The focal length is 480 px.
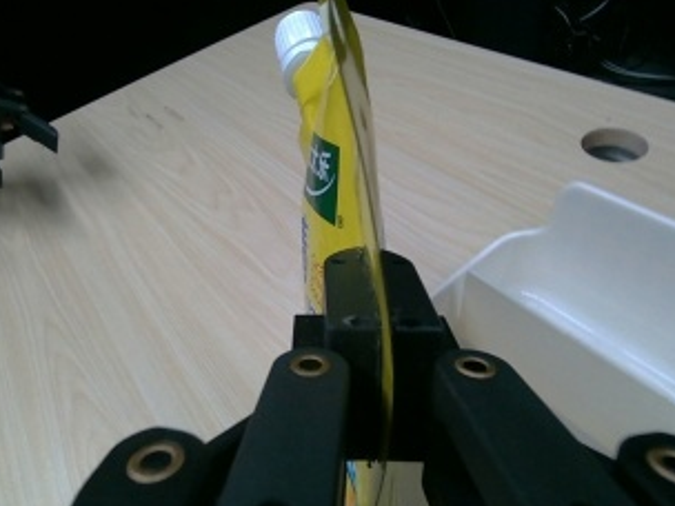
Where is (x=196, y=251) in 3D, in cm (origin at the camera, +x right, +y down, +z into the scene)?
(-11.9, -0.1, 40.0)

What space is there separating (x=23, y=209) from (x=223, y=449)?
53.8 cm

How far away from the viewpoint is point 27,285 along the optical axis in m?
0.405

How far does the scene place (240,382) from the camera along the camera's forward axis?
0.307 meters

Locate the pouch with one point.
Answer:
(334, 160)

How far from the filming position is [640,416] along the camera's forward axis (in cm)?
25.6

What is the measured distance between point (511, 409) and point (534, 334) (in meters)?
0.230

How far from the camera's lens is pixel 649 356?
0.271 m

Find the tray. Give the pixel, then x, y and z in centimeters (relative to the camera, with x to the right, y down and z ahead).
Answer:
(622, 285), at (15.2, 1.7, 26.3)

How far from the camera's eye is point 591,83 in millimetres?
474

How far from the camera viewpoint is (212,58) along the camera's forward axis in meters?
0.668

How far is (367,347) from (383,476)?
24 mm

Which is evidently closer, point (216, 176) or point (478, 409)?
point (478, 409)

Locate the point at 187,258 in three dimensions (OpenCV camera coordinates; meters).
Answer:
(-0.125, 0.005, 0.396)

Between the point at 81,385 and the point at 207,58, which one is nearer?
the point at 81,385

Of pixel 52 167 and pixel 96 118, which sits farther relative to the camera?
pixel 96 118

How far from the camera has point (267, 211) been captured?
1.374 feet

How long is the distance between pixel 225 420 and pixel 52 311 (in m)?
0.193

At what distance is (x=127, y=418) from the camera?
0.302 metres
